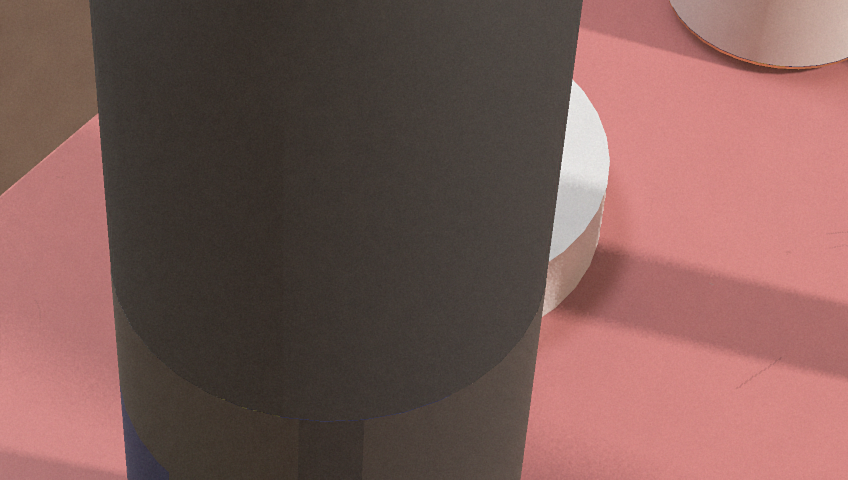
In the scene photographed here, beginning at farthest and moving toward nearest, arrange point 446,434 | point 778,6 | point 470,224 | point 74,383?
1. point 778,6
2. point 74,383
3. point 446,434
4. point 470,224

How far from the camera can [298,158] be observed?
38.2 centimetres

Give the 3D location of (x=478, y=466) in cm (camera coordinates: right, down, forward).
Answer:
(1.1, 4.6, 46.7)

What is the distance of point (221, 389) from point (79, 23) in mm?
849

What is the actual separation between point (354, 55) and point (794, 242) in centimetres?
33.4

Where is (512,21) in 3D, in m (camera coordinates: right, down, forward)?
(0.015, -0.036, 0.384)

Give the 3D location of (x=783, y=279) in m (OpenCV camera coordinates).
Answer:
(0.105, 0.012, 0.673)

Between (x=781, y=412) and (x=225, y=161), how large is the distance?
0.954ft

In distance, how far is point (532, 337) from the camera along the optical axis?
1.508 ft

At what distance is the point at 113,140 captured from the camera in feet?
1.355

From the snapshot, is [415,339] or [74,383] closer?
[415,339]

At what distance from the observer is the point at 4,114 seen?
1.237m

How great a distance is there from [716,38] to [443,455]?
0.308 m

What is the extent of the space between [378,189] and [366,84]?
2.2 centimetres

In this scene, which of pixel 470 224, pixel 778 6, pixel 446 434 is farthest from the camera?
pixel 778 6

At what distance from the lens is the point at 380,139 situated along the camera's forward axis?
38.0cm

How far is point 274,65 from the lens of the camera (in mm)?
374

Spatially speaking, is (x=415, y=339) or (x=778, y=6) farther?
(x=778, y=6)

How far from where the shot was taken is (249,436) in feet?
1.449

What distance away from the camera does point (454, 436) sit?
451 millimetres

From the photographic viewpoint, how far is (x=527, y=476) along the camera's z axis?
0.620 meters

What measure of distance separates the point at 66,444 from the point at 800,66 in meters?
0.264
